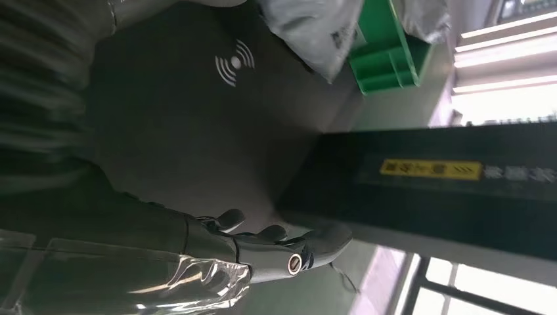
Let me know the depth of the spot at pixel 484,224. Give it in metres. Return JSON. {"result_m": 0.214}
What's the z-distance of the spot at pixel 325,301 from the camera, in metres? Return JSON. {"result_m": 0.489}
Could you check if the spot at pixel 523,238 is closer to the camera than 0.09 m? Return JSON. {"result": false}
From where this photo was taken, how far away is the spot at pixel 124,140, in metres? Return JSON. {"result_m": 0.241}
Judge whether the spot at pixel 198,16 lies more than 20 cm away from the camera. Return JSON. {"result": true}
